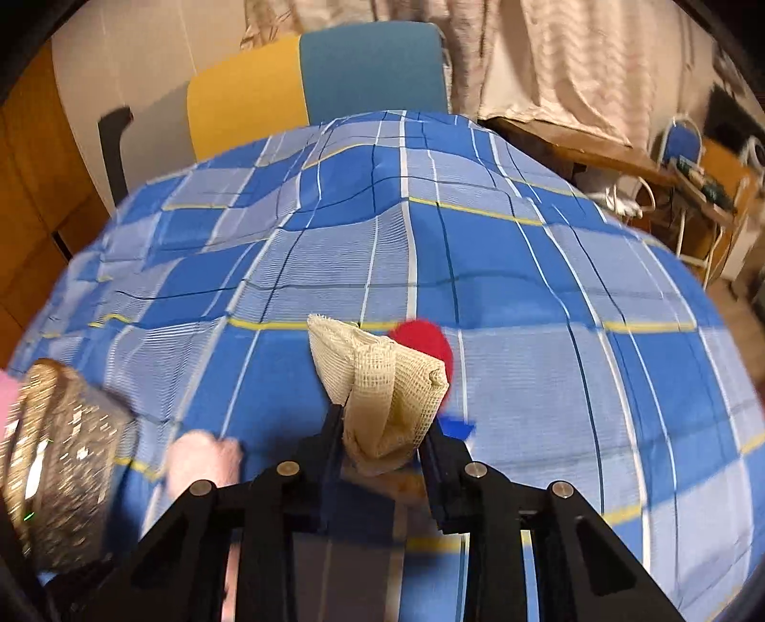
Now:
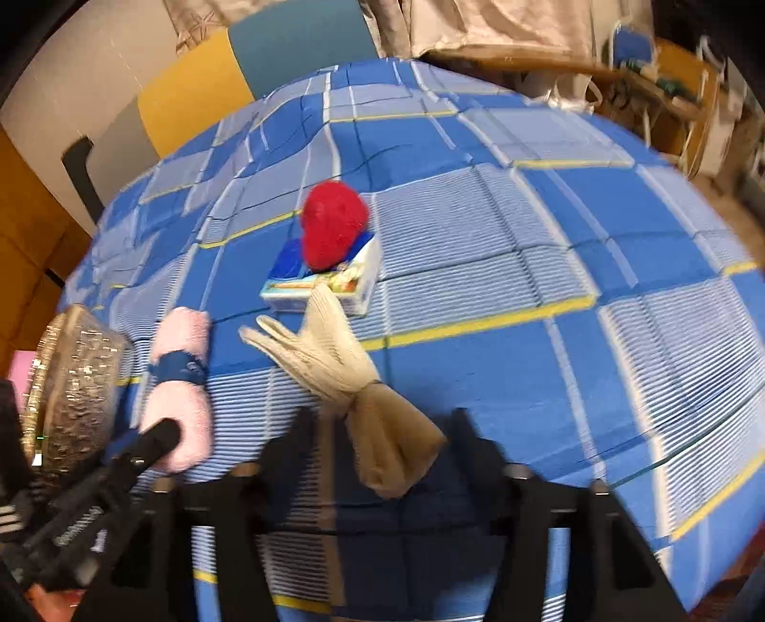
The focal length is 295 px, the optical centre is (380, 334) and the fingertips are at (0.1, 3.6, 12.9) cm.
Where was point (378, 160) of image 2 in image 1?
[468, 285]
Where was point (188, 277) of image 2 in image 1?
[211, 363]
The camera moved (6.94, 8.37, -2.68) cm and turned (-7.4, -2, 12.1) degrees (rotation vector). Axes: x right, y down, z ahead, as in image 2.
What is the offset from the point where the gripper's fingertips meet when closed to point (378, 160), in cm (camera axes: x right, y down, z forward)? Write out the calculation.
Same point in image 1: (468, 285)
Lens distortion: significant, but it mostly cancels in the depth
Without the rotation = (468, 285) rotated by (7.4, 2, -12.1) degrees = (466, 225)
Shift in x = 466 - 378 = 88 px
Pixels from centre = 466 - 380 = 86 px
Depth = (focal length * move right - pixels from centre * move ahead) / shift = (295 * 6.94 - 86 * (-2.68)) / 88 = (2047.3 - (-230.48)) / 88 = 2277.78 / 88 = 25.9 cm
Right of the camera ~ -0.1 cm
Down from the camera ~ -17.5 cm
Offset = (right, down, depth) - fingertips = (-0.1, -17.5, 25.9) - (0.1, 3.6, 12.9) = (-0.2, -21.1, 13.0) cm
If I closed now, would that point be between the fingertips? no
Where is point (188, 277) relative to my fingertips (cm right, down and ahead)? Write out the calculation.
Same point in image 1: (211, 363)
Lens distortion: too large to triangulate
Depth ~ 25.3 cm
Right of the camera ~ -19.8 cm
Down from the camera ~ -5.9 cm
Offset = (right, down, depth) - fingertips = (-19.8, -5.9, 25.3) - (0.1, 3.6, 12.9) = (-19.9, -9.5, 12.4) cm
If I closed now, would that point be between the fingertips? no
